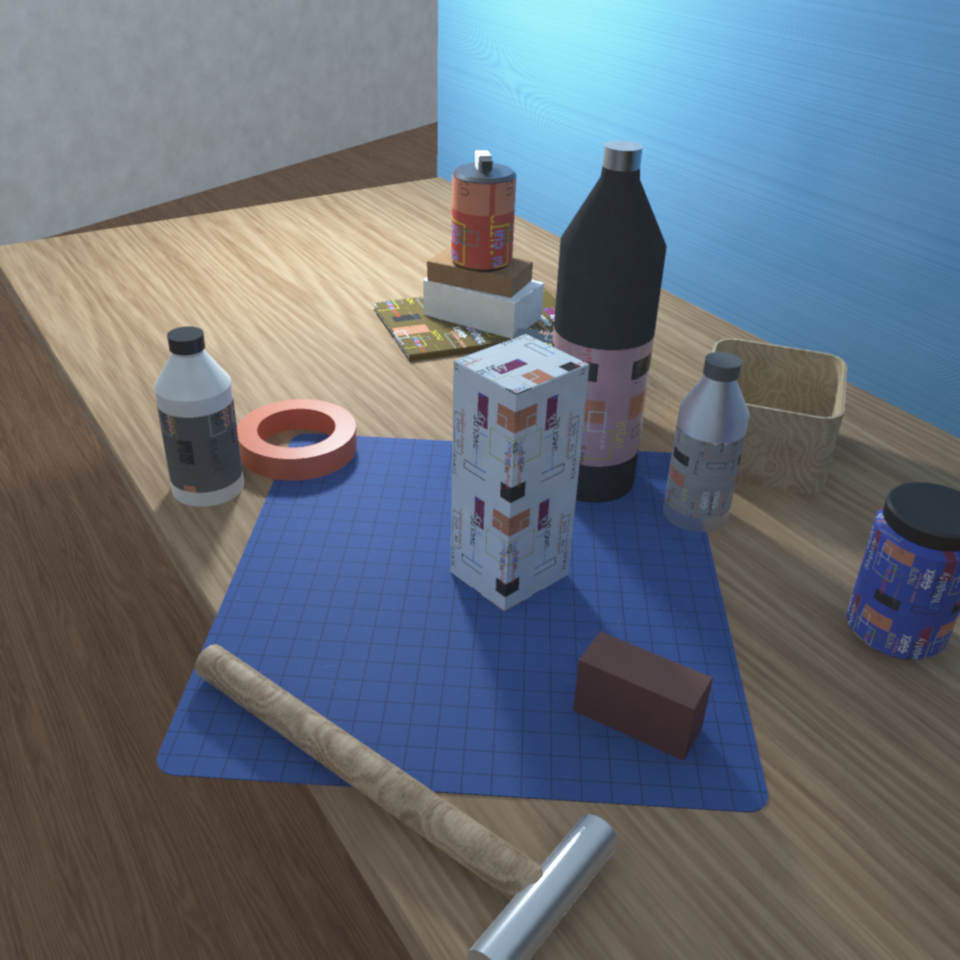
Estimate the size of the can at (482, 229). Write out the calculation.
True size ≈ 11.2 cm
Endpoints: (482, 271), (484, 173)
Size in the image = sqrt((484 - 482)^2 + (271 - 173)^2) = 98 px
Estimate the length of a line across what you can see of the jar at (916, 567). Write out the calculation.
True size ≈ 13.2 cm
Endpoints: (889, 655), (942, 485)
Size in the image = sqrt((942 - 889)^2 + (655 - 485)^2) = 178 px
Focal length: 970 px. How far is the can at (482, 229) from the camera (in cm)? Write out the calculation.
Depth = focal length * true size / size in the image = 970 * 11.2 / 98 = 110.9 cm
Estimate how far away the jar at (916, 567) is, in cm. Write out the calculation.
Depth = focal length * true size / size in the image = 970 * 13.2 / 178 = 71.9 cm
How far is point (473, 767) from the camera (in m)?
0.640
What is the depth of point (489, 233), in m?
1.125
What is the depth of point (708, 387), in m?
0.808
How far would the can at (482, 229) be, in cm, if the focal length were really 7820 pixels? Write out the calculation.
Depth = focal length * true size / size in the image = 7820 * 11.2 / 98 = 893.7 cm
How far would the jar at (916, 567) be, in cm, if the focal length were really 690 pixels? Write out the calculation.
Depth = focal length * true size / size in the image = 690 * 13.2 / 178 = 51.2 cm
